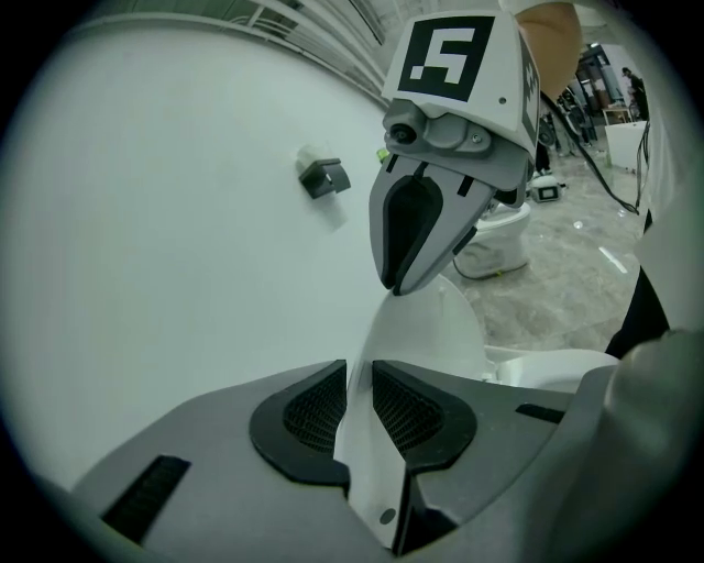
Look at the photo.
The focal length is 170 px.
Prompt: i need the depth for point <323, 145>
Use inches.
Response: The depth is 21.3 inches.

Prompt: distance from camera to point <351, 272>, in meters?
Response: Roughly 0.654 meters from the viewpoint.

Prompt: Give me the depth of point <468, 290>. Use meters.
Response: Estimated at 1.081 meters.

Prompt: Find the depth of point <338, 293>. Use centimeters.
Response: Around 57.3 centimeters.

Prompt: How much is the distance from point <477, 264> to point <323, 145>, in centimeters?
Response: 126.0 centimeters or so.

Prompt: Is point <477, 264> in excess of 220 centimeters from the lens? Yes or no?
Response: no

